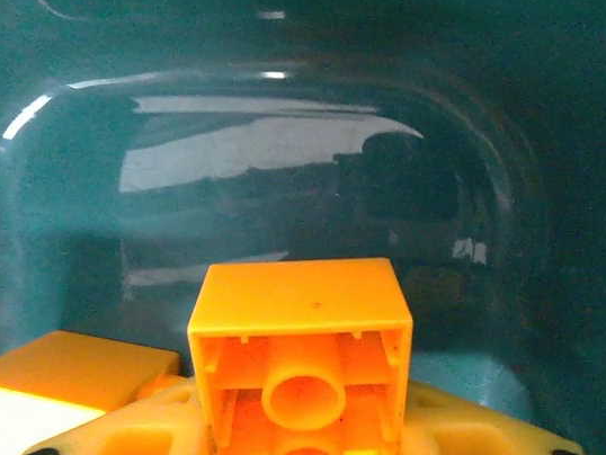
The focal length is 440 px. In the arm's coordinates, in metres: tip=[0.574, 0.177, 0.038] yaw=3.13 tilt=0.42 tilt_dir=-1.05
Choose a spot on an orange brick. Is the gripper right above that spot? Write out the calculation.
Orange brick: pixel (301, 320)
Spot straight below the gripper: (307, 401)
Offset right in the picture ≈ 0.005 m
Offset up in the picture ≈ 0.026 m
Picture right, in the arm's axes = (cos(yaw), sin(yaw)) = (cos(3.13), sin(3.13)) = (-1.000, 0.012)
Picture up, in the arm's axes = (-sin(yaw), cos(yaw)) = (-0.012, -1.000)
Move = offset right × picture right + offset up × picture up = 0.005 × (-1.000, 0.012) + 0.026 × (-0.012, -1.000) = (-0.005, -0.026) m
New position = tip + move = (0.574, 0.177) + (-0.005, -0.026) = (0.569, 0.151) m
Distance to move = √((-0.005)² + (-0.026)²) = 0.026 m
Lined up (within 0.02 m)? 0.026 ≥ 0.02, so no
